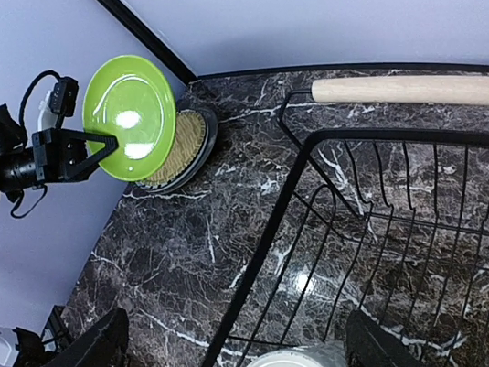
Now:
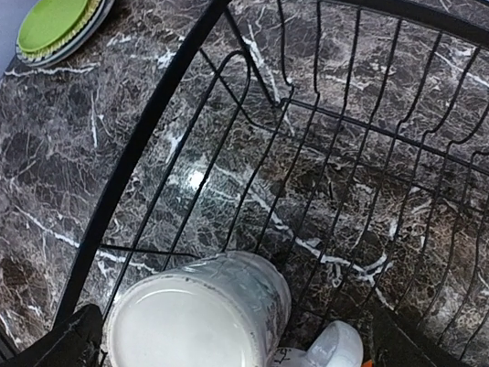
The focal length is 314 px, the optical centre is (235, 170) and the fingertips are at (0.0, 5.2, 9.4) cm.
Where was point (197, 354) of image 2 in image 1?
out of view
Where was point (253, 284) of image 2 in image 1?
[340, 359]
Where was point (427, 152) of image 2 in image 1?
out of view
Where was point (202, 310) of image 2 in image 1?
out of view
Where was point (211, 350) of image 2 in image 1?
out of view
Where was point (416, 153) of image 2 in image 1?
[479, 239]
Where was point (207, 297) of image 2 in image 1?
[305, 366]
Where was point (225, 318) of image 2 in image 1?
out of view
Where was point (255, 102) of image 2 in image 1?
[344, 218]
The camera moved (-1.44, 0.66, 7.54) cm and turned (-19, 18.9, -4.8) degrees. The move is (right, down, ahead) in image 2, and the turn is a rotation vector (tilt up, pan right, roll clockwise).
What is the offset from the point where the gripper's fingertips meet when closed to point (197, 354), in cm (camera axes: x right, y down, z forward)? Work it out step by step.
In image 1: out of view, so can't triangulate
Estimated depth ≈ 11.7 cm
Right of the camera ≈ -1.6 cm
Down from the camera ≈ 7.8 cm
Offset = (right, down, depth) − fingertips = (-1.6, 7.8, 11.7) − (0.0, 5.2, 9.4) = (-1.6, 2.6, 2.3) cm
Between the fingers? no
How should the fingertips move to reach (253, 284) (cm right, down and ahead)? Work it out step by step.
In image 1: (340, 359)
Lens distortion: too large to triangulate
Estimated depth ≈ 16.0 cm
Right of the camera ≈ 1.0 cm
Down from the camera ≈ 6.1 cm
Offset = (right, down, depth) − fingertips = (1.0, 6.1, 16.0) − (0.0, 5.2, 9.4) = (1.0, 0.9, 6.6) cm
Between the fingers? no
